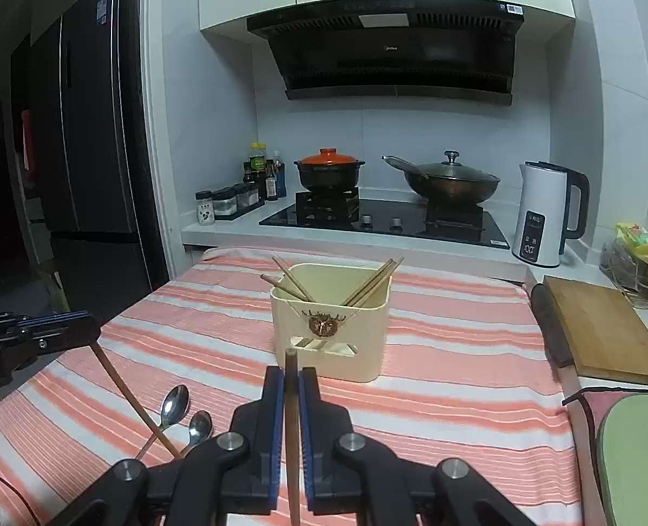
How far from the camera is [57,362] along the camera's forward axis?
1.517 feet

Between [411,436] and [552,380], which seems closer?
[411,436]

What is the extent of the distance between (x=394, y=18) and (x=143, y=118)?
33.52 inches

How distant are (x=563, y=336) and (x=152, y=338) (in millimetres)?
727

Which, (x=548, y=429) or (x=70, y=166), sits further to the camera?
(x=70, y=166)

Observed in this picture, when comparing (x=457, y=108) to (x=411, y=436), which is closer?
(x=411, y=436)

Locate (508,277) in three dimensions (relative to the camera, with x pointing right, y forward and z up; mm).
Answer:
(462, 741, -28)

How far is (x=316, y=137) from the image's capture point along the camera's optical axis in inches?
54.09

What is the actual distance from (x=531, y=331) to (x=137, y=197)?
1151 mm

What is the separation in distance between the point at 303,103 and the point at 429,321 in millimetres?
1116

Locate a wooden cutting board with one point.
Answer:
(603, 330)

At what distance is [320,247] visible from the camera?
88.3 centimetres

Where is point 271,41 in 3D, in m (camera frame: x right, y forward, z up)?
(-0.171, 1.042, 0.839)

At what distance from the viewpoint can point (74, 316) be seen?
15.3 cm

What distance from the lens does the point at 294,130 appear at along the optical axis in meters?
1.390

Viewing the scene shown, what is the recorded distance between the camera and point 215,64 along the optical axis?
1066mm

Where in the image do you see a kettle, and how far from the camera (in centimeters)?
(547,214), 65.9 centimeters

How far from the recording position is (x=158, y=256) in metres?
1.022

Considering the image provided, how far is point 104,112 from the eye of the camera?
0.900 meters
